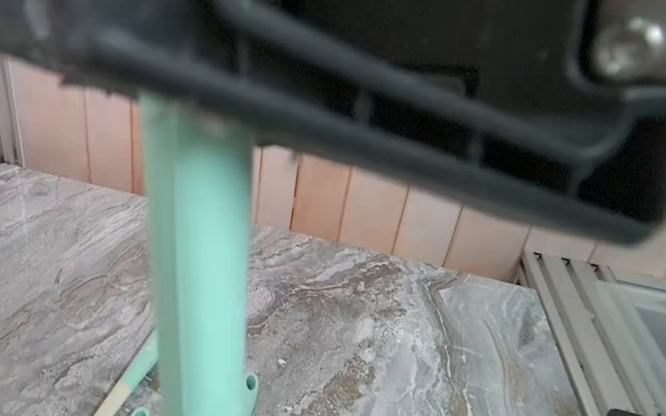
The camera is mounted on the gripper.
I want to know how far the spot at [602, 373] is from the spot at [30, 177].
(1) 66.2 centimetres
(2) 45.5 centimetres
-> 1
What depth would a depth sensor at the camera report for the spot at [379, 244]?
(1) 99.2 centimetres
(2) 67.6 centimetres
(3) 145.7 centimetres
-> 2
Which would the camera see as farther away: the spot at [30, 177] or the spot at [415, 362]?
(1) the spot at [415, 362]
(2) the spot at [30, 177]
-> 2
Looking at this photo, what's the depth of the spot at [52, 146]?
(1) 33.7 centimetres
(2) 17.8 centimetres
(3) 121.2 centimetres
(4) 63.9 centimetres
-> 4
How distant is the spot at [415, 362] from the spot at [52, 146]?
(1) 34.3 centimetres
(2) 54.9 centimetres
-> 2
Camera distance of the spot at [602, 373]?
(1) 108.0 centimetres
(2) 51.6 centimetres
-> 2
